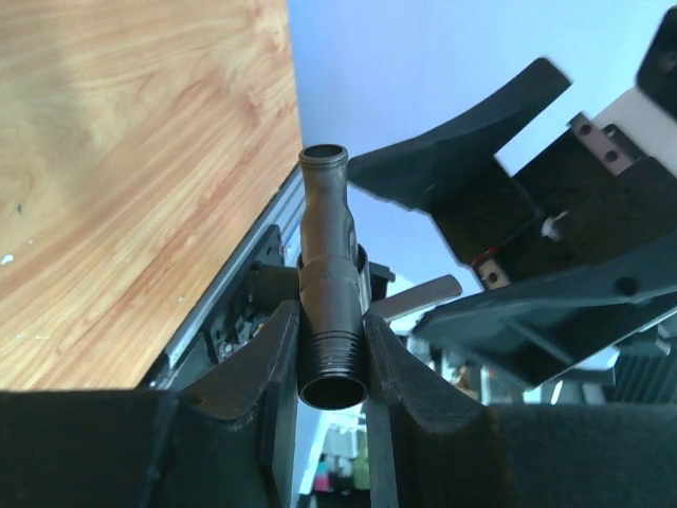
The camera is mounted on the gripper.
What's the z-distance of the point at (193,268) from the camera? [millimetres] Leave out the unit. -> 394
How far from the camera would you say the point at (389,187) is? [millimetres] Leave out the unit. -> 231
Who is nearer to the camera, the point at (224,321) or the point at (604,343)? -> point at (604,343)
Please report the distance between the lens and the point at (119,334). [millimetres] Leave out the unit. -> 303
Is the point at (404,459) further back in the scene than the point at (98,153)? -> No.
